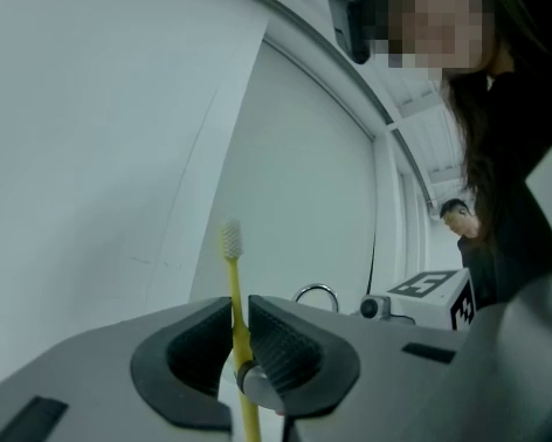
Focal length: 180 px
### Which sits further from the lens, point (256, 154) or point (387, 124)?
point (387, 124)

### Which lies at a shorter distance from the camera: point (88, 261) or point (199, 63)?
point (88, 261)

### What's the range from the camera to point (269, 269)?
about 0.736 m

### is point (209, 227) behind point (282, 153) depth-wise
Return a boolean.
false

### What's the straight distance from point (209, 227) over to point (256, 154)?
about 0.382 m

